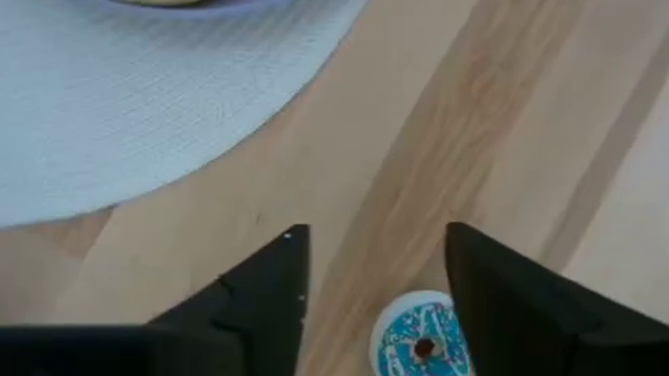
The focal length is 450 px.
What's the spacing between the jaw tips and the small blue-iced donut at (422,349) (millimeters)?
101
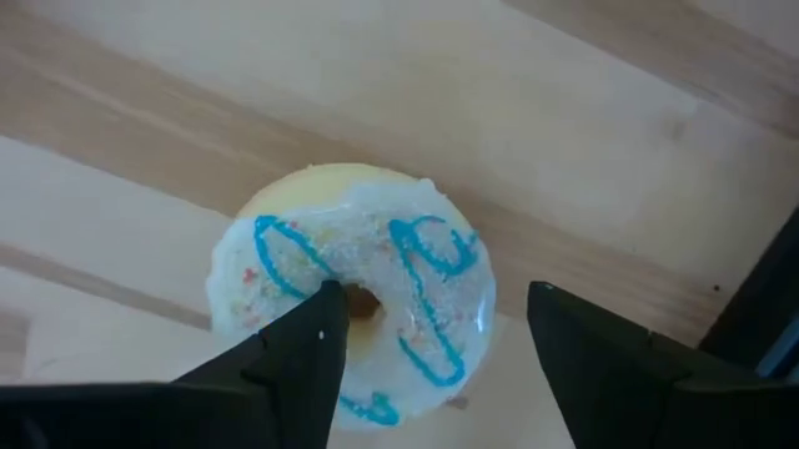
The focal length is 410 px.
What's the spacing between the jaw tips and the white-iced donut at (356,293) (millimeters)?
22
